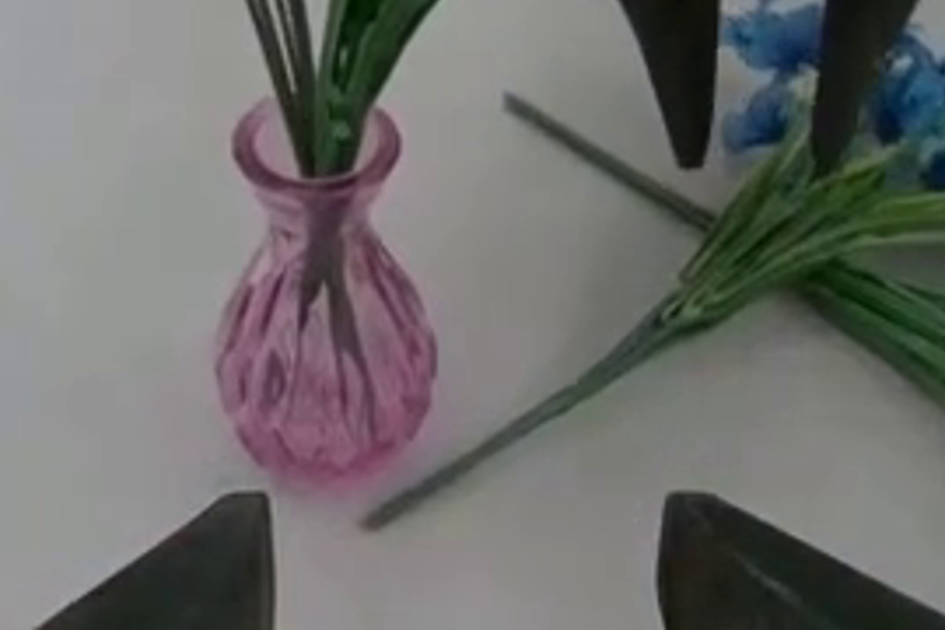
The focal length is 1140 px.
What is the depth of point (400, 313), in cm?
29.1
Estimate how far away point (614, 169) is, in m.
0.418
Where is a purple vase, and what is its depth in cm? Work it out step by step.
Position in the image: (327, 355)
Opposite edges: (236, 290), (421, 303)
Apparent size = sqrt((421 - 236)^2 + (303 - 290)^2) = 185 px
Physical size ≈ 4.8 cm
Distance from the camera = focal length * physical size / apparent size = 1140 * 4.8 / 185 = 29.6 cm
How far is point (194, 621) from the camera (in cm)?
7.7
